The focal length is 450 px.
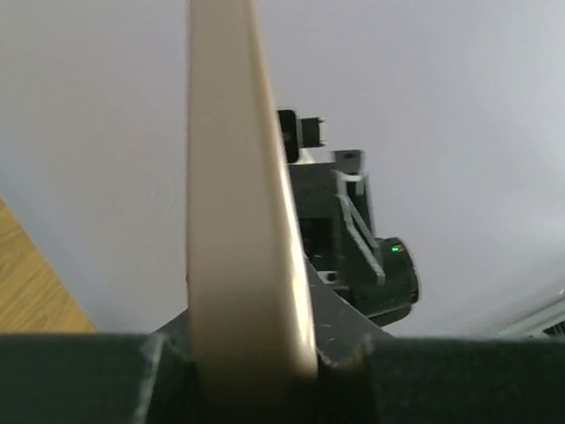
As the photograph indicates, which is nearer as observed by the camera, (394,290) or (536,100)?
(394,290)

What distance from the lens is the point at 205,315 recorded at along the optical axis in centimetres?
6.3

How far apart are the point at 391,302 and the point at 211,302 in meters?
0.313

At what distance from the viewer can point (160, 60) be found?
0.682 m

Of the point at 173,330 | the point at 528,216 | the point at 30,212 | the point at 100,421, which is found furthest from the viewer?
the point at 528,216

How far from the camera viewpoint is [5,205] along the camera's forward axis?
2.176ft

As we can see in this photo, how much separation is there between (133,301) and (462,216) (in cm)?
59.0

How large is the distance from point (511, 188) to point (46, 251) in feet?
2.610

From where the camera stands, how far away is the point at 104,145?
70.7 cm

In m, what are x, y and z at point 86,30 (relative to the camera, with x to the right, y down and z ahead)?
(-0.293, -0.271, 0.661)

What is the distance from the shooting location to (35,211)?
72.1 centimetres

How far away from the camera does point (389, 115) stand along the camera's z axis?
735 millimetres

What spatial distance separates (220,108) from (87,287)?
765mm

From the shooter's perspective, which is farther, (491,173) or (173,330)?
(491,173)

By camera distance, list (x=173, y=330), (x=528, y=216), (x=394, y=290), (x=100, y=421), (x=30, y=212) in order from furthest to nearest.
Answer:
(x=528, y=216) → (x=30, y=212) → (x=394, y=290) → (x=173, y=330) → (x=100, y=421)

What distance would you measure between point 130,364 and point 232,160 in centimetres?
5.0

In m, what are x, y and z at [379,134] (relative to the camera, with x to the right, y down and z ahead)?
(0.158, -0.126, 0.741)

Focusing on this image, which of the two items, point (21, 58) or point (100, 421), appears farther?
point (21, 58)

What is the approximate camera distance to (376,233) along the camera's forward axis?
31.01 inches

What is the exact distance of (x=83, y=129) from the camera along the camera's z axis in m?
0.698

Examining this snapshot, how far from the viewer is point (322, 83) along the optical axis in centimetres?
71.2

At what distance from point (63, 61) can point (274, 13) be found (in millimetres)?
329

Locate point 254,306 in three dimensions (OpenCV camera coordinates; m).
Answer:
(-0.004, 0.013, 0.062)
